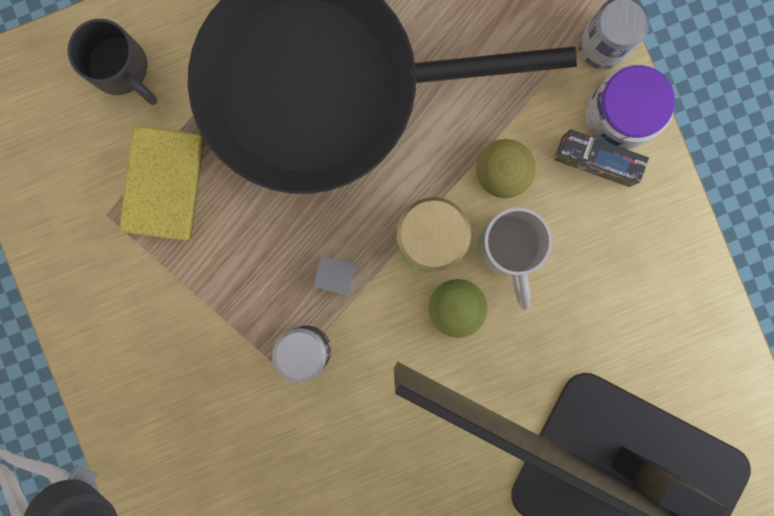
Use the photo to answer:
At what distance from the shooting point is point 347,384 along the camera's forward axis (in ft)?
5.00

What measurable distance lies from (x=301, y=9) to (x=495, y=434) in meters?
0.64

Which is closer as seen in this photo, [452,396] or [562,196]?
[452,396]

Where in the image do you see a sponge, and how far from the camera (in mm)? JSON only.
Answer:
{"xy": [161, 183], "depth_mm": 1502}

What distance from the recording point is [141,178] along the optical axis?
1.50m

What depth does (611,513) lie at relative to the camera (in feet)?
4.96

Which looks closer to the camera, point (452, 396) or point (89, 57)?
point (452, 396)

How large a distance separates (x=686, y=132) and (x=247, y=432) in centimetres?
102.0

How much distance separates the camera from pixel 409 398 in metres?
1.05

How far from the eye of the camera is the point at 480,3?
1531 mm

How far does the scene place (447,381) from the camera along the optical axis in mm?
1525

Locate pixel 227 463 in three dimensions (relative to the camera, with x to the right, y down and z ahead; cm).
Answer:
(-17.1, 22.0, 152.3)

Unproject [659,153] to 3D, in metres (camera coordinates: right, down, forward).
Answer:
(0.294, -0.113, 1.530)

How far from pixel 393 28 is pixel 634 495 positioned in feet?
1.85

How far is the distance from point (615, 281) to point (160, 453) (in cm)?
52.2

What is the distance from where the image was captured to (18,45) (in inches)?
60.39

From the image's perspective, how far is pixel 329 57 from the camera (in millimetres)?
1526
